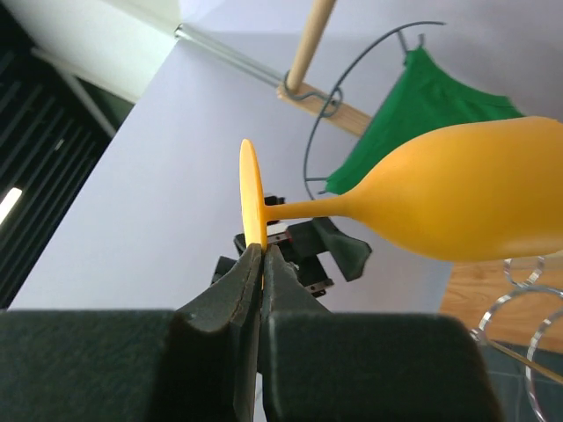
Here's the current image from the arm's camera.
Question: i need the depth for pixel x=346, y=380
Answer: About 30 mm.

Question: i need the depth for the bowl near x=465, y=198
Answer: About 127 mm.

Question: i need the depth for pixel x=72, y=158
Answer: About 2787 mm.

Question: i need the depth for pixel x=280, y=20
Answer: About 791 mm.

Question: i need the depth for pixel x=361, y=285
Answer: About 904 mm.

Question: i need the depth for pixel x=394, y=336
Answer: About 33 mm.

